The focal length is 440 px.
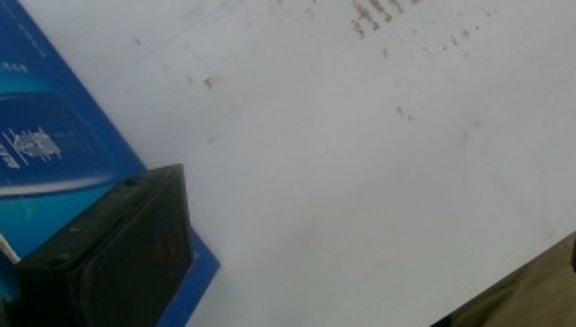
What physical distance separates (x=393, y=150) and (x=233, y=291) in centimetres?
16.6

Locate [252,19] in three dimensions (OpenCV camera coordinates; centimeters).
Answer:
(-2.5, -10.6, 32.9)

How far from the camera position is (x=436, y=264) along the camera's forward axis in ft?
1.140

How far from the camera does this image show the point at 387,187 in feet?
1.119

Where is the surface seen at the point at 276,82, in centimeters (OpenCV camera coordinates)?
(-0.7, -6.0, 33.4)

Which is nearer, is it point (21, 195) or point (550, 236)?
point (21, 195)

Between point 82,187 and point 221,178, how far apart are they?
0.378ft

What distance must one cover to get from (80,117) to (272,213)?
0.146 meters

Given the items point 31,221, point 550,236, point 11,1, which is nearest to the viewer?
point 31,221

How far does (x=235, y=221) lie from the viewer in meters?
0.347

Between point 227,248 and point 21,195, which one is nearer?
point 21,195

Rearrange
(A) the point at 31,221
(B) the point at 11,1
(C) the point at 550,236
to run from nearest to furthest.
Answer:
(A) the point at 31,221
(B) the point at 11,1
(C) the point at 550,236

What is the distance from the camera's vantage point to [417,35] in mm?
326

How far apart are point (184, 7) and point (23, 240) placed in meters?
0.207

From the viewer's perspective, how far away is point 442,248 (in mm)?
346

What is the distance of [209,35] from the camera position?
1.086 ft

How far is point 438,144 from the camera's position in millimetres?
336

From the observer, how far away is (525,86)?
329 mm

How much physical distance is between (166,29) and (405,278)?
0.865ft

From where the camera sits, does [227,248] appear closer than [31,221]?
No

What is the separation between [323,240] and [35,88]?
0.214 meters

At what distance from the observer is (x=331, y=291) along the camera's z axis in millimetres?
352

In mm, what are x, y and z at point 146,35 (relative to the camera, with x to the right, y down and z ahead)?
(-102, -93, 333)
